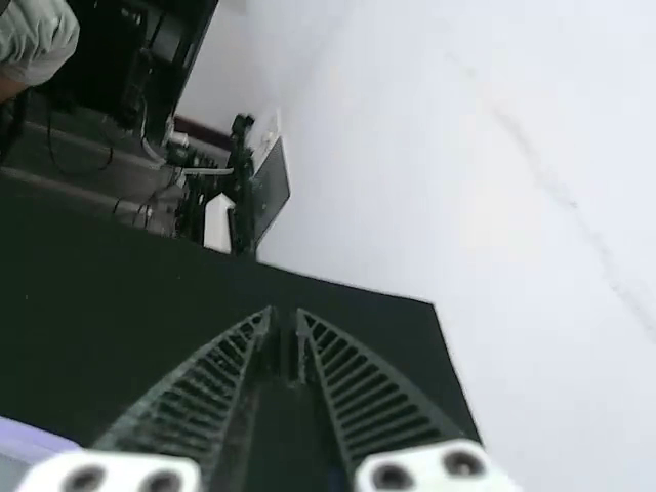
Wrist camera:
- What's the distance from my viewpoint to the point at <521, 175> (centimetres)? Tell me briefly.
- The range from the camera to the point at <521, 175> is 56.1 cm.
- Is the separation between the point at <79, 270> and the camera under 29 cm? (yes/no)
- No
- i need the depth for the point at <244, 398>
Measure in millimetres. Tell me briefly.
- Along the camera's viewing axis, the point at <244, 398> is 96 mm out.
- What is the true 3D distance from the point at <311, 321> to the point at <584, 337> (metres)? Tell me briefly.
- Taking depth into account, the point at <311, 321> and the point at <584, 337> are 0.438 m apart.
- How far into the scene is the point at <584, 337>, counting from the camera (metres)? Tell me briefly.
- The range from the camera to the point at <584, 337> is 0.465 m.
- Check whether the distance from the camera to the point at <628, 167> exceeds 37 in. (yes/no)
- No
